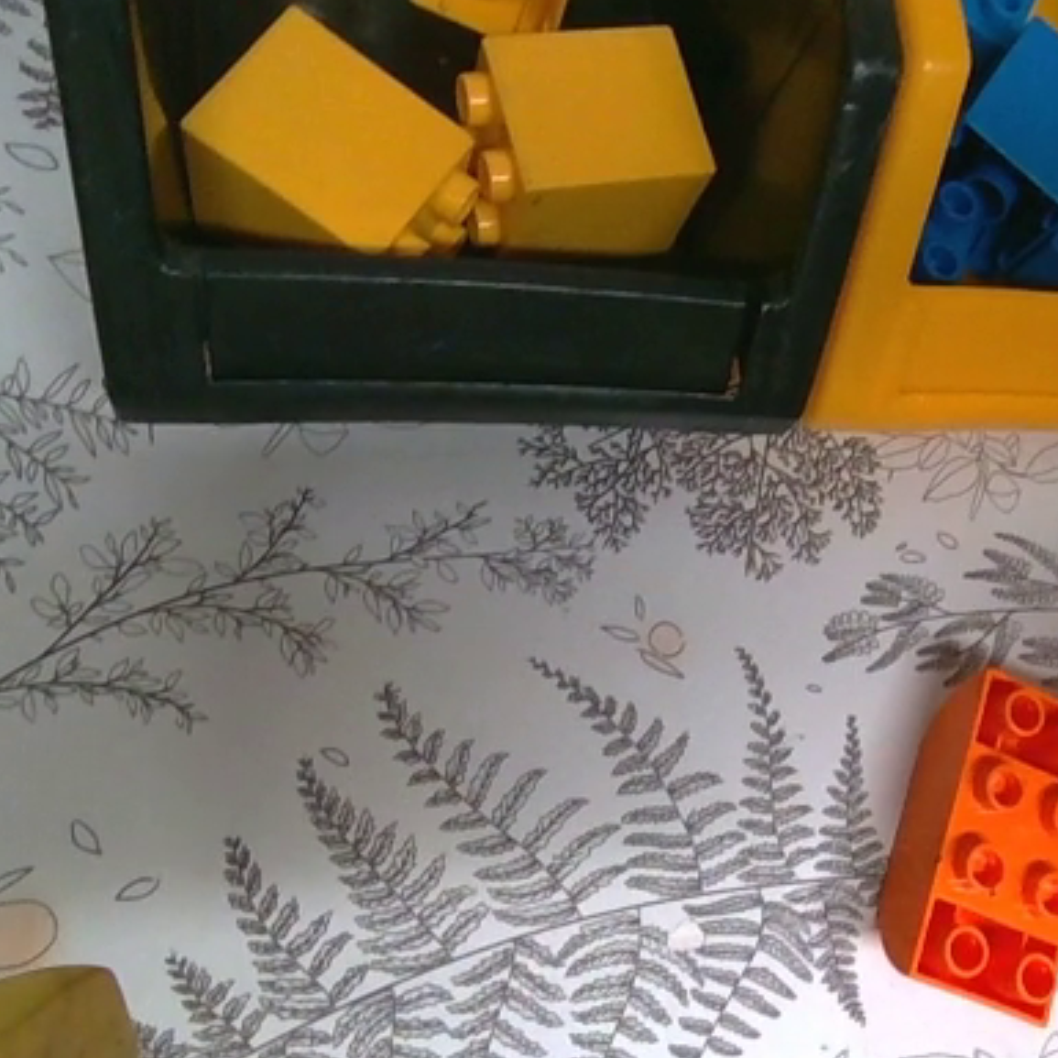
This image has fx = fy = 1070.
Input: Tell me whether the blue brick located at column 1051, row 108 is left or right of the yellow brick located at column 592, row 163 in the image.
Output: right
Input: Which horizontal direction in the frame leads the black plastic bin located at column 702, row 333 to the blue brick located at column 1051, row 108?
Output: right
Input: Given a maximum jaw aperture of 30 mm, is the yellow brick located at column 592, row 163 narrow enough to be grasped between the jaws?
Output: no
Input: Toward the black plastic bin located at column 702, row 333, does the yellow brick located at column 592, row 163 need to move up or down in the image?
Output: down
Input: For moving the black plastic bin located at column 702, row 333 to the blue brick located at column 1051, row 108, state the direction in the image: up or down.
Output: up
